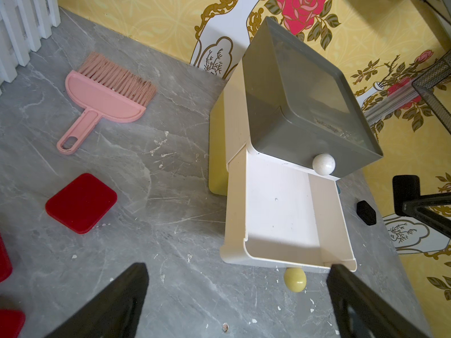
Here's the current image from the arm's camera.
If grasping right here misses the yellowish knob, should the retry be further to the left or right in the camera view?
right
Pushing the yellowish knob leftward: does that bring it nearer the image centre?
yes
